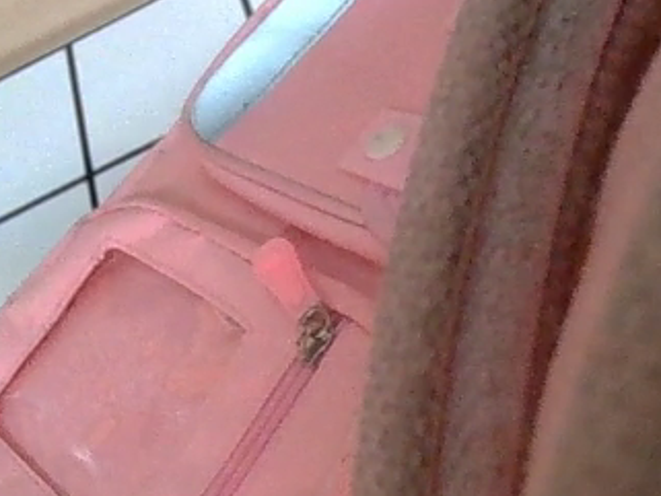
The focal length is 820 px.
### Given the point at (176, 89) and the point at (497, 431), return the one closer to the camera.
The point at (497, 431)

